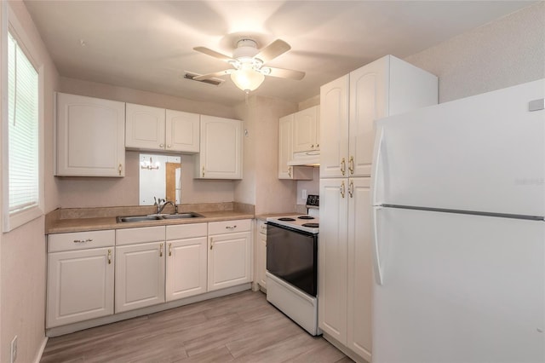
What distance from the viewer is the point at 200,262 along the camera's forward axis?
9.69 ft

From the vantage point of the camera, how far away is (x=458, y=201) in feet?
3.76

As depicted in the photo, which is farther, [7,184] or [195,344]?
[195,344]

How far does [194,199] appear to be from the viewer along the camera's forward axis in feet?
11.7

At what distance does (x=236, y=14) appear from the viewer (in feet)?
5.70

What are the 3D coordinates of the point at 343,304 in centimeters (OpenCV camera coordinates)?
(56, 96, 207)

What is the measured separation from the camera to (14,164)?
1484mm

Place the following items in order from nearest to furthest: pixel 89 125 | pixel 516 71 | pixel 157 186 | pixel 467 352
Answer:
pixel 467 352 → pixel 516 71 → pixel 89 125 → pixel 157 186

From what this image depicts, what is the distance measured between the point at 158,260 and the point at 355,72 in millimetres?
2522

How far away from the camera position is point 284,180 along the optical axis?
361cm

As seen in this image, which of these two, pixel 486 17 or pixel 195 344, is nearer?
pixel 486 17

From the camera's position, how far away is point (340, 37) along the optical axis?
199 cm

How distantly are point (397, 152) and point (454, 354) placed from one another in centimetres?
94

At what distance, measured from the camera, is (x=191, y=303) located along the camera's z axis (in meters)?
2.94

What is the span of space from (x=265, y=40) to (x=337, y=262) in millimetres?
1834

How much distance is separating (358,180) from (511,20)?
139 cm

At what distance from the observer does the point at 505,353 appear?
1.00m

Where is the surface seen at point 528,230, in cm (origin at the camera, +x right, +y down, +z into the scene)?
(92, 18, 95)

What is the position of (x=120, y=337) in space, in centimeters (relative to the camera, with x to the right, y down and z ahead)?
(-133, 136, 231)

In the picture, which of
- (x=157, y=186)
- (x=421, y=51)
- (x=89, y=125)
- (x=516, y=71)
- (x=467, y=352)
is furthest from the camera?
(x=157, y=186)

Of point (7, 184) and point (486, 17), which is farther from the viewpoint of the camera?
point (486, 17)

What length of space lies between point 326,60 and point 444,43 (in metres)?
0.89

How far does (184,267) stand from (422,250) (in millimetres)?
2383
